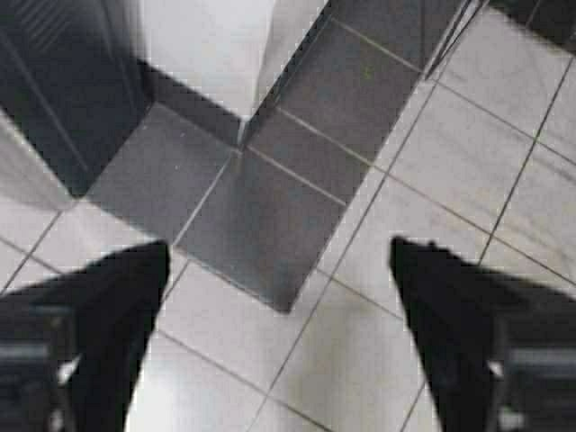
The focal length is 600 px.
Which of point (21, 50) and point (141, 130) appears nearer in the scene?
point (21, 50)

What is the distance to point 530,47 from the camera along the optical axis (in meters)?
1.485

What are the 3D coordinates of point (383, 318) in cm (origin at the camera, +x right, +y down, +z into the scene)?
(20.6, 18.2, 128.8)

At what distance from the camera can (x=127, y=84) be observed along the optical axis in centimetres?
111.9

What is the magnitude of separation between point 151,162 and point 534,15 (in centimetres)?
101.6

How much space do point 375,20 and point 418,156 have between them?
35.0 centimetres

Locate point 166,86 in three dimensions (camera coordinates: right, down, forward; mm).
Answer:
(-241, -294, 1197)

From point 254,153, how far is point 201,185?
13.9 centimetres

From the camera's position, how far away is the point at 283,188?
1.314 metres

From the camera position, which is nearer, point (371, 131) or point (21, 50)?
point (21, 50)

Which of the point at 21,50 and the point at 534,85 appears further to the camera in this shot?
the point at 534,85

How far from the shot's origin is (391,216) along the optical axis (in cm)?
134.1

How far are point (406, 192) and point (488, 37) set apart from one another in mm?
465

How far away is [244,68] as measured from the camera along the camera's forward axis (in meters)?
0.978

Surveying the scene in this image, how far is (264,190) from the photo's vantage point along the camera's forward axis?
1.307 m

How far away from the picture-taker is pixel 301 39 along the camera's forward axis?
1204 millimetres

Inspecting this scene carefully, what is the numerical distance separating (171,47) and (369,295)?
2.123 feet

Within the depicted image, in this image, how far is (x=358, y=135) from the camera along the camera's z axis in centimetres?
136.7

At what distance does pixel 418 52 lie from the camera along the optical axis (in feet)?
4.709

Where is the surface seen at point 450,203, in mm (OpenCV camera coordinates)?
(372, -69, 1369)

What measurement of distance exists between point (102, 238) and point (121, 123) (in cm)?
23.9
